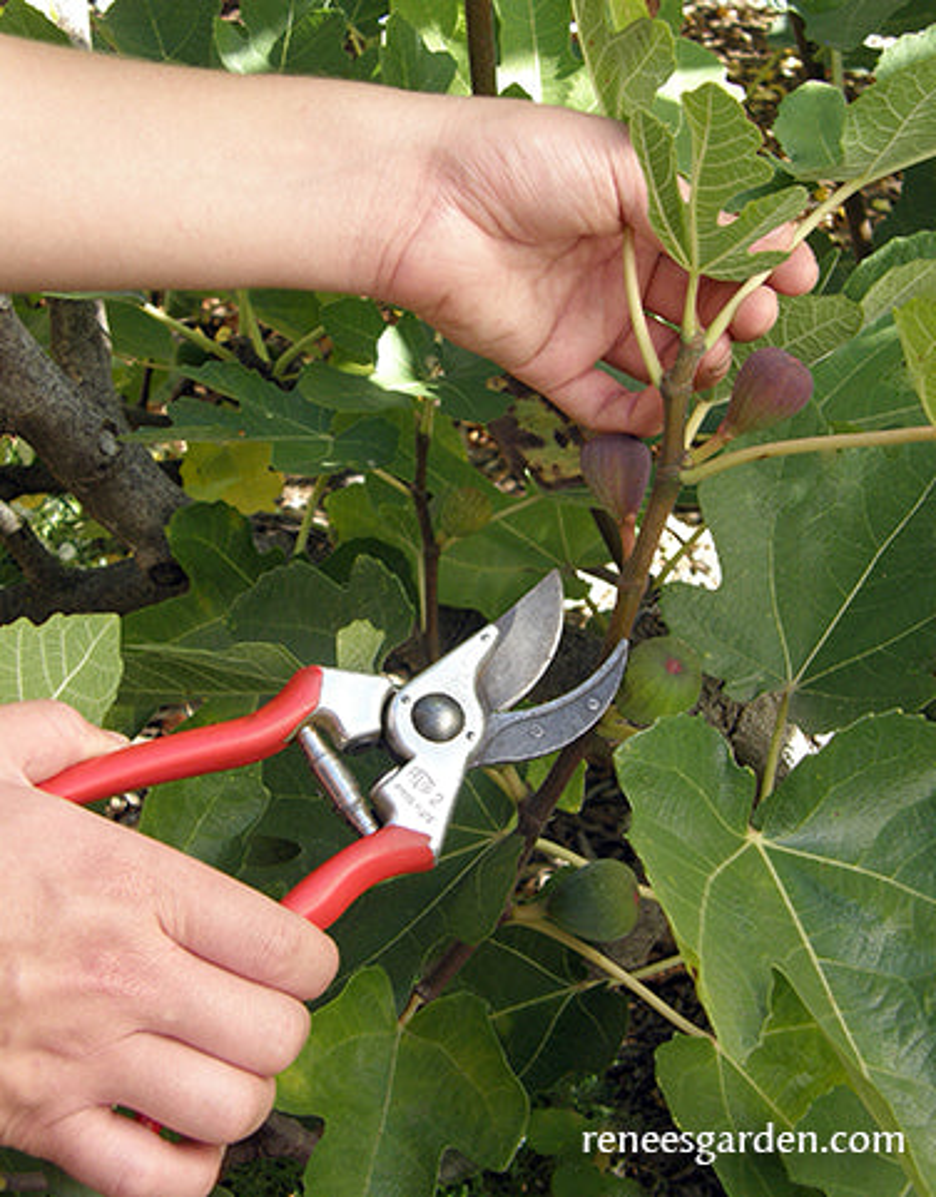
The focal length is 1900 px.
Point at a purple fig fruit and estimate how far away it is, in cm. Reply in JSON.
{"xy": [765, 391], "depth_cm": 58.8}
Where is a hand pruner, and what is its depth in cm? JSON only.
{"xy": [392, 722], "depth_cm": 63.2}
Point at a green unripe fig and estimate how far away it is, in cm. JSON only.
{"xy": [593, 899], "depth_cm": 67.8}
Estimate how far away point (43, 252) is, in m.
0.621
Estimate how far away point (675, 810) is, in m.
0.591
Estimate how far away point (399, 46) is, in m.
0.706
